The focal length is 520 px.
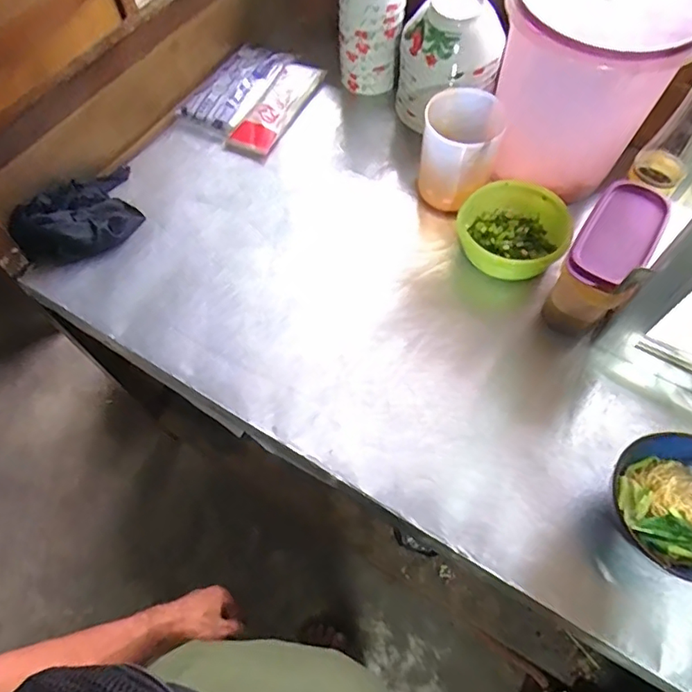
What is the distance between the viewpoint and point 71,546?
1.449m

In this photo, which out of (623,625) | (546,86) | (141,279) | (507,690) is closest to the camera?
(623,625)

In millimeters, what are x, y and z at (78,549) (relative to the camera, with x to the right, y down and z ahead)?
(-747, 567, 1448)

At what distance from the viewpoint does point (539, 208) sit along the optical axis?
79.3 cm

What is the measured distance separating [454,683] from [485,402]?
91.6 cm

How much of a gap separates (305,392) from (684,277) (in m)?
0.455

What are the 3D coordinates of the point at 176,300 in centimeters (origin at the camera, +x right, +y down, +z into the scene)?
(-25.0, -6.7, 76.7)

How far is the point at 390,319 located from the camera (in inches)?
29.53

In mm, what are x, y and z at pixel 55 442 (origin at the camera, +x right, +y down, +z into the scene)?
(-866, 286, 1547)

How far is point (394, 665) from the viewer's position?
126.9 centimetres

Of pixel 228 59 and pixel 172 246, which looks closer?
pixel 172 246

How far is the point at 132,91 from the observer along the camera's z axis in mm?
861

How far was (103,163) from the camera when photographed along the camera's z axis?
89.0 centimetres

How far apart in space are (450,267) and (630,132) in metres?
0.313

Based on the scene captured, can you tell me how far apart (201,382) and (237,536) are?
866mm

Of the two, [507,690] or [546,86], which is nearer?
[546,86]

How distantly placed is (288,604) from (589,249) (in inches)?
46.43

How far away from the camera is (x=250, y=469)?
138.5cm

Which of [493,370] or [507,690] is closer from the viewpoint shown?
[493,370]

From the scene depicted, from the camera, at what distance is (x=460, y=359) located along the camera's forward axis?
72.6 centimetres

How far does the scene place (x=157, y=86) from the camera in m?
0.907

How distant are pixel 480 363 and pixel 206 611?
1.551 ft

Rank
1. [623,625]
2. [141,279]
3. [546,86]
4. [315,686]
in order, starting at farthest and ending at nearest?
[141,279], [546,86], [623,625], [315,686]
